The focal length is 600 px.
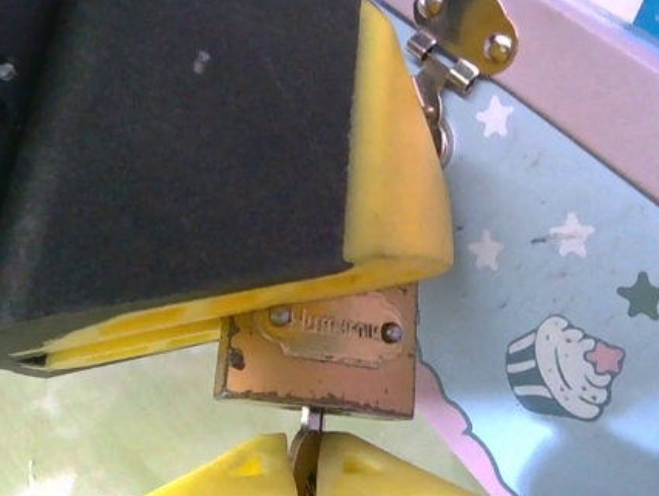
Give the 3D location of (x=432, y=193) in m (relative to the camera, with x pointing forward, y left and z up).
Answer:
(0.084, -0.014, 0.008)

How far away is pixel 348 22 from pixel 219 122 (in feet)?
0.075

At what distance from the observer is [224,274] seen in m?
0.058

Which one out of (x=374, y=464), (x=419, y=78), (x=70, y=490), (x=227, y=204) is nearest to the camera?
(x=227, y=204)

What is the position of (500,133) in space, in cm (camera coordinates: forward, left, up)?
(10.2, -2.9, 1.9)

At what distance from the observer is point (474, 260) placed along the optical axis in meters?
0.106

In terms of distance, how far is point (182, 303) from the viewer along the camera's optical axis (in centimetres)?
6.1

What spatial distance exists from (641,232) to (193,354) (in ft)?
0.446

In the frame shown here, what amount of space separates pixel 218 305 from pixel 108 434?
0.123 meters

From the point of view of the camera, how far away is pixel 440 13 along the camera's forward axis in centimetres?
10.7

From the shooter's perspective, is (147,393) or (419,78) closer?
(419,78)

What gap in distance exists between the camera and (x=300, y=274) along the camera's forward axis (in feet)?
0.206

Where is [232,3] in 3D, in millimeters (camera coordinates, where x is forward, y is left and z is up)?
(67, 11, 28)

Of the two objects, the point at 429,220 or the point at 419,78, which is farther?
the point at 419,78

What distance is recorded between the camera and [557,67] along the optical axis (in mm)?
95

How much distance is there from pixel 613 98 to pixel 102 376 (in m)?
0.155

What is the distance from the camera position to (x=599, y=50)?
0.090 m

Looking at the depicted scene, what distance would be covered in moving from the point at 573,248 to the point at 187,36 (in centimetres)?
6.6

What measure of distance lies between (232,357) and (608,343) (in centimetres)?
5.6

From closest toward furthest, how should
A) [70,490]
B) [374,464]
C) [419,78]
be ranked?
1. [374,464]
2. [419,78]
3. [70,490]

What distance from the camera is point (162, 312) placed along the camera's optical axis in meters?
0.062

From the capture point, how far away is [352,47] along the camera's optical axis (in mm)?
72
